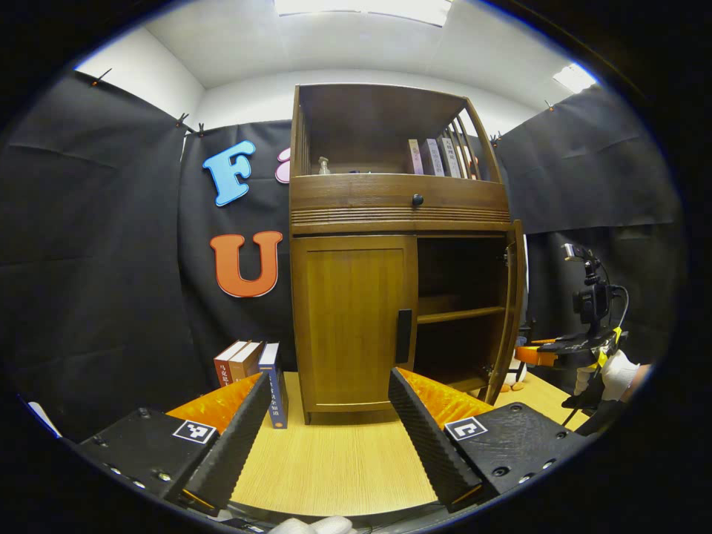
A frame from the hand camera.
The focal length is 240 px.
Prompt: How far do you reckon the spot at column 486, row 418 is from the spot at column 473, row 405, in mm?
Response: 21

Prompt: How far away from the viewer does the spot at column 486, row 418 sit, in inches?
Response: 2.8

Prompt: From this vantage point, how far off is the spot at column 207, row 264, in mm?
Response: 819

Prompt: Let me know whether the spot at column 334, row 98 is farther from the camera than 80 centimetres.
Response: no

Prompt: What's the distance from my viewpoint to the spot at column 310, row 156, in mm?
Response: 780

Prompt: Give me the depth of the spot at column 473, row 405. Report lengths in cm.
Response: 9.0

